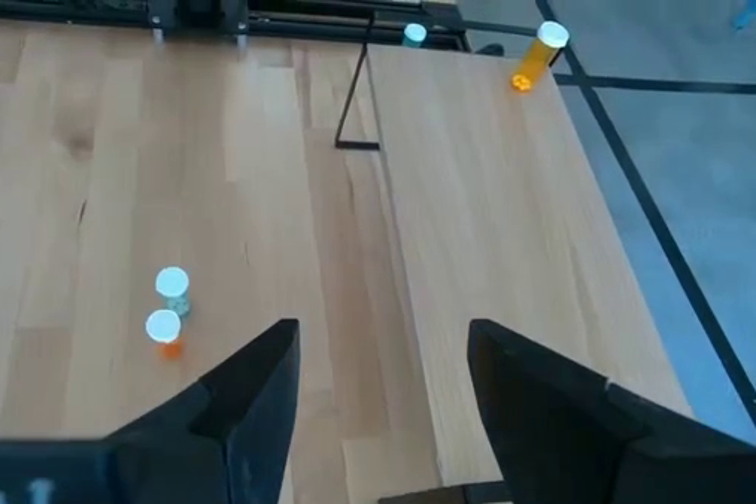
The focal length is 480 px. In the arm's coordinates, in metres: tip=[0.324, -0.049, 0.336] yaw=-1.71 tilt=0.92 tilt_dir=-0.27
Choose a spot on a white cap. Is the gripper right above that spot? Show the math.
White cap: at (164, 319)
Going straight down, the gripper lands at: (272, 498)
Gap right in the image ≈ -0.101 m
Gap up in the image ≈ 0.125 m
Image right, in the arm's axes = (cos(yaw), sin(yaw)) = (cos(-1.71), sin(-1.71)) = (-0.139, -0.990)
Image up, in the arm's axes = (-sin(yaw), cos(yaw)) = (0.990, -0.139)
Move = gap right * image right + gap up * image up = -0.101 * (-0.139, -0.990) + 0.125 * (0.990, -0.139) = (0.138, 0.083) m
New position = tip + move = (0.324, -0.049) + (0.138, 0.083) = (0.462, 0.034) m
Length of the move = sqrt(0.138^2 + 0.083^2) = 0.161 m
Lined up (within 0.02 m)? 0.161 >= 0.02, so no
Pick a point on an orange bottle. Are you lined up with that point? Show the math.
Orange bottle: at (549, 43)
Going straight down, the gripper lands at: (272, 498)
Gap right in the image ≈ 0.208 m
Gap up in the image ≈ 0.351 m
Image right, in the arm's axes = (cos(yaw), sin(yaw)) = (cos(-1.71), sin(-1.71)) = (-0.139, -0.990)
Image up, in the arm's axes = (-sin(yaw), cos(yaw)) = (0.990, -0.139)
Move = gap right * image right + gap up * image up = 0.208 * (-0.139, -0.990) + 0.351 * (0.990, -0.139) = (0.319, -0.255) m
New position = tip + move = (0.324, -0.049) + (0.319, -0.255) = (0.643, -0.304) m
Length of the move = sqrt(0.319^2 + (-0.255)^2) = 0.408 m
Lined up (within 0.02 m)? 0.408 >= 0.02, so no
